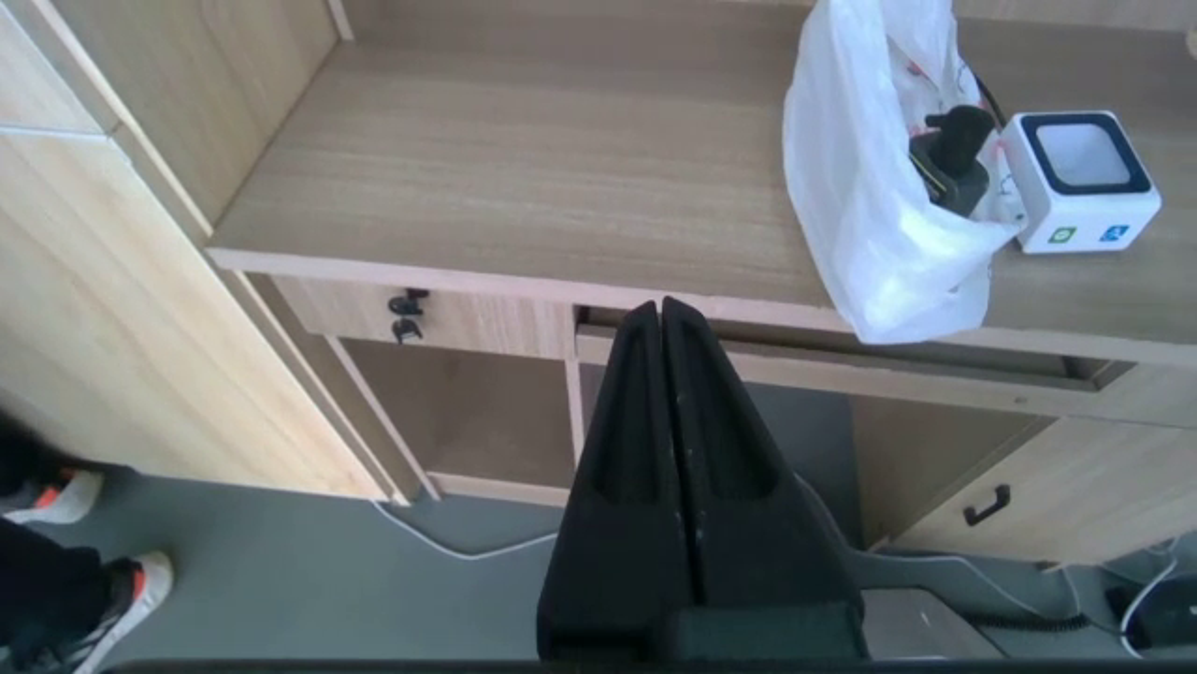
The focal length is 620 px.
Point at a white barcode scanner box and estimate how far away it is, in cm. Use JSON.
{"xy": [1091, 197], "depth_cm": 45.2}
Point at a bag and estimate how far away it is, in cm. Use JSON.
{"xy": [904, 253], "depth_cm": 36.6}
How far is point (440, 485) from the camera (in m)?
1.02
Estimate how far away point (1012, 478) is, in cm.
68.5
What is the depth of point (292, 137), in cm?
56.0
